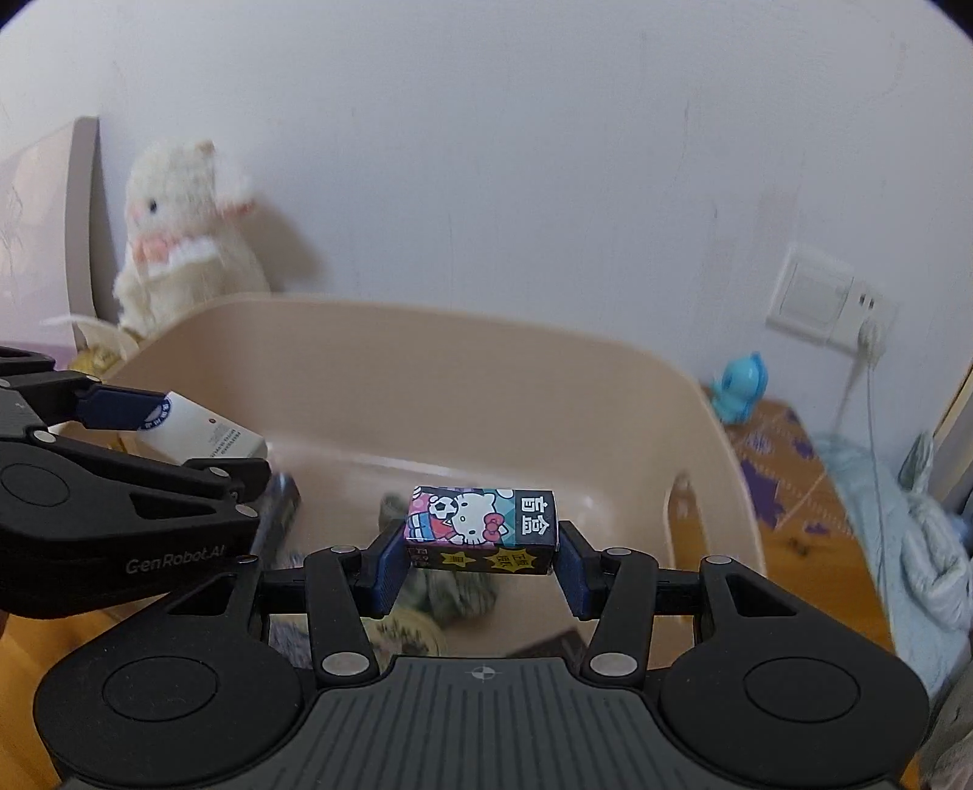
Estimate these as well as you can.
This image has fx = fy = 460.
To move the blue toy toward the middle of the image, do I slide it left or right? left
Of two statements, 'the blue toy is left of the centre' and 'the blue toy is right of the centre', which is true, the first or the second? the second
